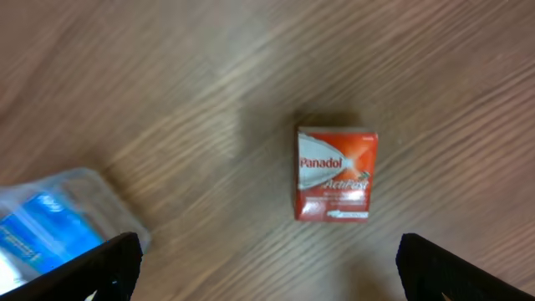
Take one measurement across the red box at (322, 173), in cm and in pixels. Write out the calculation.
Physical size ~ 7.0 cm
Edge pixels: (295, 173), (371, 175)
Size in pixels = sqrt((371 - 295)**2 + (175 - 173)**2) = 76 px
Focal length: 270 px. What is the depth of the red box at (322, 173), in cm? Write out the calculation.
Depth = focal length * physical size / size in pixels = 270 * 7.0 / 76 = 24.9 cm
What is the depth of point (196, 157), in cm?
28.1
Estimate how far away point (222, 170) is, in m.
0.284
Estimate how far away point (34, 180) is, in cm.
29.1
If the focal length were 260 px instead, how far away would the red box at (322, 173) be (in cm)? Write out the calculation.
Depth = focal length * physical size / size in pixels = 260 * 7.0 / 76 = 23.9 cm
